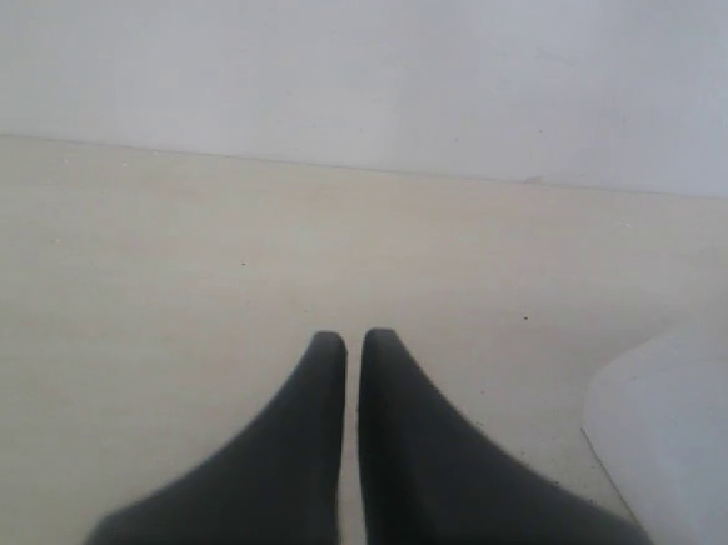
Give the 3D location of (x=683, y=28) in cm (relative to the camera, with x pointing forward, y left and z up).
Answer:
(61.4, -31.9, 24.4)

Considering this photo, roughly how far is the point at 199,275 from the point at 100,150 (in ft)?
0.78

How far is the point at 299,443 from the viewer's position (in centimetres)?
7.7

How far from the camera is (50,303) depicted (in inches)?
16.56

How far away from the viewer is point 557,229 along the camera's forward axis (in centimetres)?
62.3

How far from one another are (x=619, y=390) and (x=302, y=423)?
317 millimetres

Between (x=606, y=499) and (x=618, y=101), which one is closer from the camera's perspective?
(x=606, y=499)

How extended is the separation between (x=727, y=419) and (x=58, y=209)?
49.5 cm

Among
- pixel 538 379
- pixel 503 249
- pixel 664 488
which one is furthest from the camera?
pixel 503 249

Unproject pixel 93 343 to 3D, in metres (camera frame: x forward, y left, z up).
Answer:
(0.396, 0.173, -0.045)

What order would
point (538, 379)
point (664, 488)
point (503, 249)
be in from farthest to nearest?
point (503, 249), point (538, 379), point (664, 488)

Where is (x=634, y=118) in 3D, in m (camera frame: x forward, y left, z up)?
(0.666, -0.292, 0.167)

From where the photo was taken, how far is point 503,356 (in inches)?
17.60

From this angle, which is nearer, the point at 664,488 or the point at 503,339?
the point at 664,488

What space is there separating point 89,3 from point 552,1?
0.42 meters

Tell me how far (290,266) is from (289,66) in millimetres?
215

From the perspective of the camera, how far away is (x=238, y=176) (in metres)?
0.61

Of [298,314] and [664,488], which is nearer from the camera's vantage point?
[664,488]

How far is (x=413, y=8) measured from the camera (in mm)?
570

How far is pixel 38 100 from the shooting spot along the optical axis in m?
0.58

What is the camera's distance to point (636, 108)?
0.66 m

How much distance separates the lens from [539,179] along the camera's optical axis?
699 millimetres

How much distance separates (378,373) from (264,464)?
0.03 metres
